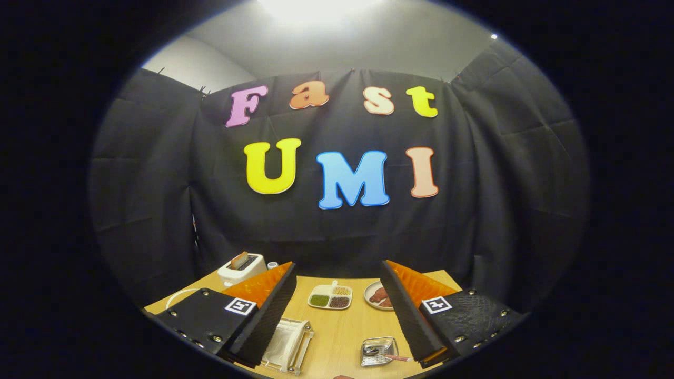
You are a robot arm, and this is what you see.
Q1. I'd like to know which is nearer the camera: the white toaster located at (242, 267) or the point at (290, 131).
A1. the white toaster located at (242, 267)

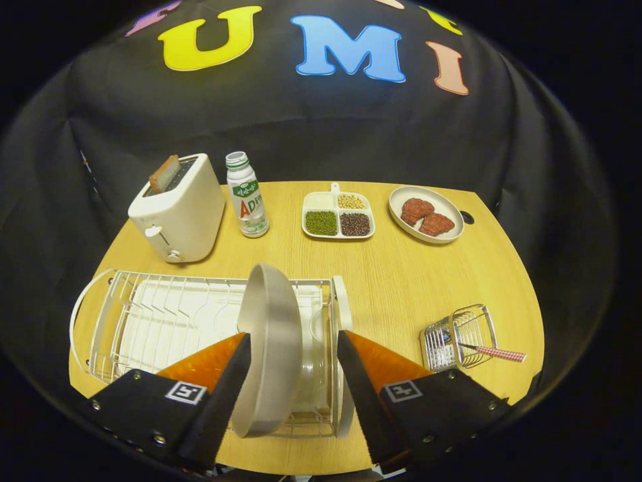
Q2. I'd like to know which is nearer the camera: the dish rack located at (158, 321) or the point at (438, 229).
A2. the dish rack located at (158, 321)

